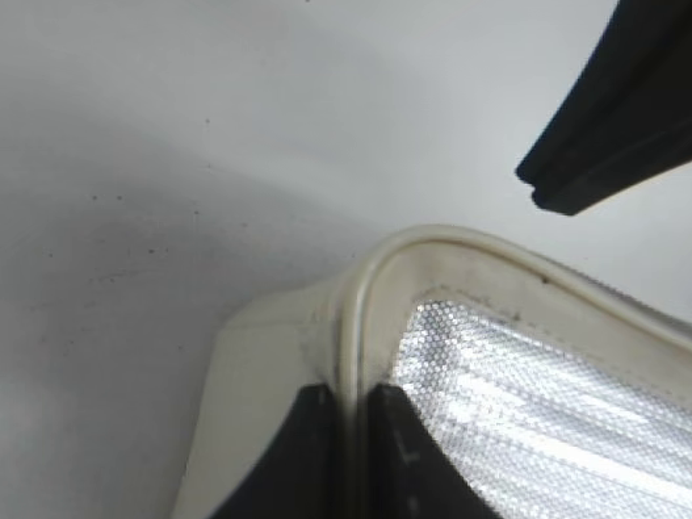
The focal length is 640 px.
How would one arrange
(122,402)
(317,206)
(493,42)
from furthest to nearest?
(493,42) → (317,206) → (122,402)

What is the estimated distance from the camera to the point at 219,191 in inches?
10.66

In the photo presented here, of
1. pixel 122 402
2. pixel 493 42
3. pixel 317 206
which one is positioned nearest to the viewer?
pixel 122 402

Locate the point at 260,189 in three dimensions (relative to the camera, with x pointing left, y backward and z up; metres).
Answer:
(0.037, -0.276, 0.030)

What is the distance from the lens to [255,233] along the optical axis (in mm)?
272

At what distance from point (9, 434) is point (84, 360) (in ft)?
0.115

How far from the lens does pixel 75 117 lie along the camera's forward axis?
25.9 centimetres

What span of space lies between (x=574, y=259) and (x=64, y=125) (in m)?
0.236

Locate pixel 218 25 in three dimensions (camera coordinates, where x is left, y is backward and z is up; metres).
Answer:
(0.056, -0.284, 0.103)

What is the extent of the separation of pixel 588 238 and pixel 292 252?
14.9 cm

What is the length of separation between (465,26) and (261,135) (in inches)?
4.75

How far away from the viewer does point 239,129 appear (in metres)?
0.278

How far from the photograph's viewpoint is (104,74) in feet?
0.872

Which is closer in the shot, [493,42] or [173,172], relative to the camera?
[173,172]

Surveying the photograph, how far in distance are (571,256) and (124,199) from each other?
20.7 centimetres

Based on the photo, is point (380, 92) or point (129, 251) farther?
point (380, 92)

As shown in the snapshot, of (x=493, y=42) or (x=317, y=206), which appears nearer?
(x=317, y=206)

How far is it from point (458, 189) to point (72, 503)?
206 millimetres

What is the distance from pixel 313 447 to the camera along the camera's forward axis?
0.306ft

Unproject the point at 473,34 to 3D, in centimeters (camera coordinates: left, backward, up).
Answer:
(-6.3, -32.2, 11.1)

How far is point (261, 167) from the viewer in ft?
0.912

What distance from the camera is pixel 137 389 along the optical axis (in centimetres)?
24.8

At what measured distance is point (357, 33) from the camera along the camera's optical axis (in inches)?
11.95
